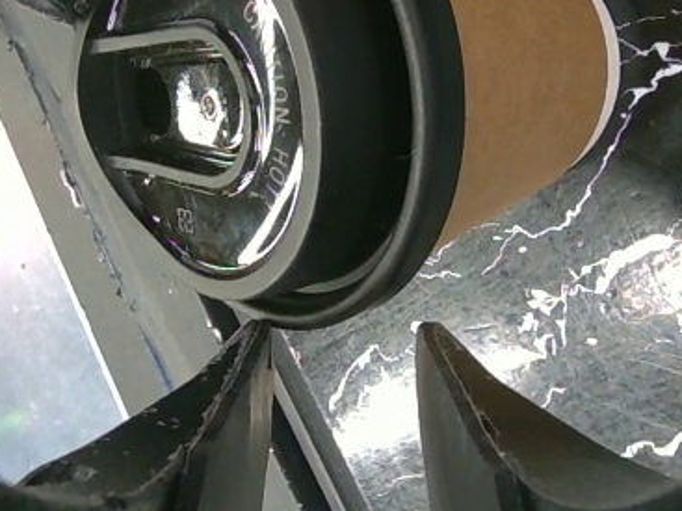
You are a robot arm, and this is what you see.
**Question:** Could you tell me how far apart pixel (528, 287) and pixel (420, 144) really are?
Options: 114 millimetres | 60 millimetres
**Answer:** 114 millimetres

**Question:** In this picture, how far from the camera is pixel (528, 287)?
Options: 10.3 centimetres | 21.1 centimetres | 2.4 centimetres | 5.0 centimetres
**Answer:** 21.1 centimetres

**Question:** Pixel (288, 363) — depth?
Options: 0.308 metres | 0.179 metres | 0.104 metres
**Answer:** 0.308 metres

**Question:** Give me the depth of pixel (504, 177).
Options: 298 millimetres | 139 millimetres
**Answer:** 139 millimetres

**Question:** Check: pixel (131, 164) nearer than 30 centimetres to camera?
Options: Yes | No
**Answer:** Yes

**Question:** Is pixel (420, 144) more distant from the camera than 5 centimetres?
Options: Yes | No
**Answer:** Yes

